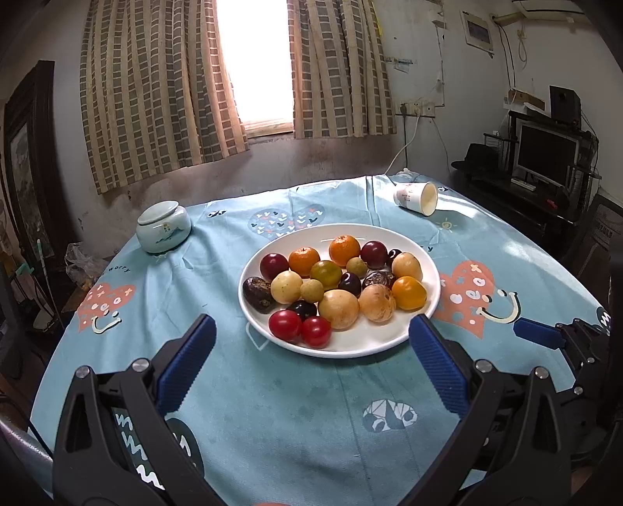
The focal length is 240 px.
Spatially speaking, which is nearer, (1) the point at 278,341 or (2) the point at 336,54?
(1) the point at 278,341

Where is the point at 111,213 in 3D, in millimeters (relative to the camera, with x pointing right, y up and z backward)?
(-1134, 189, -996)

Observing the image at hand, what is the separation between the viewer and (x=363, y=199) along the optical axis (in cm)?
56.8

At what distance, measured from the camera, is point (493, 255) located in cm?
31.5

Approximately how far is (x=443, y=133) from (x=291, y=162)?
2.845ft

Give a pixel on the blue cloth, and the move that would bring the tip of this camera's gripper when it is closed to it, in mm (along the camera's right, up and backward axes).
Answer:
[292,397], offset (-17, -109, -63)

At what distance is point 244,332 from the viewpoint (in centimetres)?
26.7

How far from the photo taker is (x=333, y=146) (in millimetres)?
1073

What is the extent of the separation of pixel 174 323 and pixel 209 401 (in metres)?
0.137

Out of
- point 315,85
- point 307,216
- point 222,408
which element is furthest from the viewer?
point 315,85

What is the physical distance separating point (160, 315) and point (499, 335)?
453 mm

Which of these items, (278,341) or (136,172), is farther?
(136,172)

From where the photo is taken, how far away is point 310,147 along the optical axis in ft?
3.488

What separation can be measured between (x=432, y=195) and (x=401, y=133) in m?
0.784

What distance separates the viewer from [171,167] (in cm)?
87.7

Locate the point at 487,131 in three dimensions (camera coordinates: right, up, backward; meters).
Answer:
(1.069, 0.699, -1.034)

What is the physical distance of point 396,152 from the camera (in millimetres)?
1110

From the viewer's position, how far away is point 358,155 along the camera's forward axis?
110.5 cm
